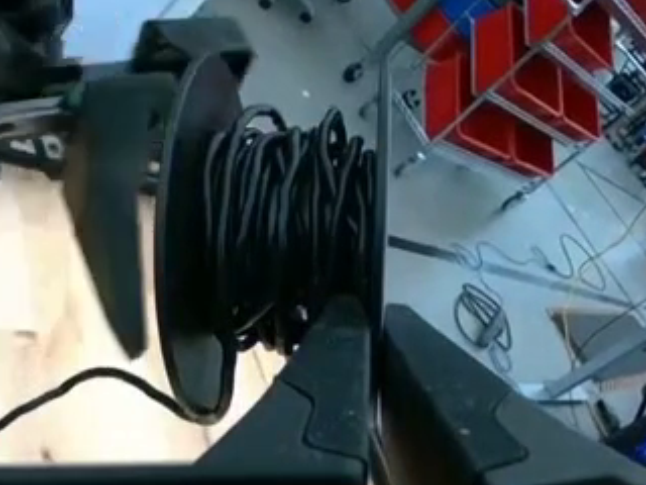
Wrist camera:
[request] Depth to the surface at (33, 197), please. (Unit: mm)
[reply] The range from the camera to the surface at (33, 197) is 571 millimetres.
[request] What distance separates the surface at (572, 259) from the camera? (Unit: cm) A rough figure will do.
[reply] From the viewpoint of this photo, the surface at (572, 259) is 435 centimetres away.
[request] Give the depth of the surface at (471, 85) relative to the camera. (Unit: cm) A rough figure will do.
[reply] Looking through the camera, the surface at (471, 85) is about 319 centimetres away.
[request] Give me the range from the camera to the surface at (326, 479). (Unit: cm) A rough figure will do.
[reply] The surface at (326, 479) is at a depth of 4 centimetres.
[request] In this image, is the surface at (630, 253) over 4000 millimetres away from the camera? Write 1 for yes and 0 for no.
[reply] 1
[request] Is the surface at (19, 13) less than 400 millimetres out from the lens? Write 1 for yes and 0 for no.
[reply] 1
